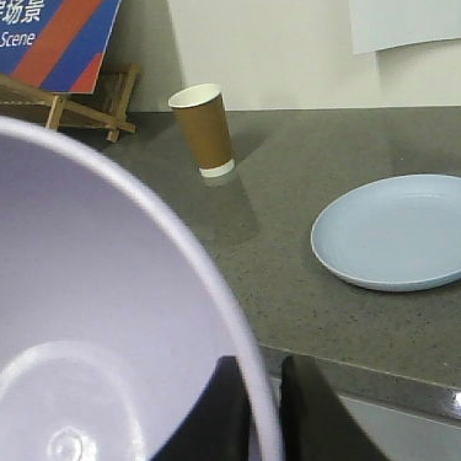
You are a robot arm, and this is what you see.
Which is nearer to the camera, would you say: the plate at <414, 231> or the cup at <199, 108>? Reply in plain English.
the plate
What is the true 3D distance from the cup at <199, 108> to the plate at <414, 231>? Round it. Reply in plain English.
About 40 cm, straight-line.
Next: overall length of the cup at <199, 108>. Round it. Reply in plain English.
15 cm end to end.
